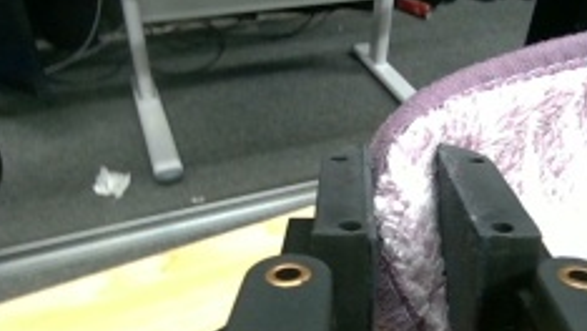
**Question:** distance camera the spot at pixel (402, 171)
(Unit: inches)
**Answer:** approximately 3.8 in

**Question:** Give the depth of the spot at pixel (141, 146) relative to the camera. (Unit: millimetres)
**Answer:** approximately 1481 mm

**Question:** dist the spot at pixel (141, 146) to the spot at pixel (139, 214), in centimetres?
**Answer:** approximately 25.5 cm

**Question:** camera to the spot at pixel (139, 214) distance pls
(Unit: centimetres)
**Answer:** approximately 128.8 cm

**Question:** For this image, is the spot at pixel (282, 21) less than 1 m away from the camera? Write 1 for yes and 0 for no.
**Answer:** 0

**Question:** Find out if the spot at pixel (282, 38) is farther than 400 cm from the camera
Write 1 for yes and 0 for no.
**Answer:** 0

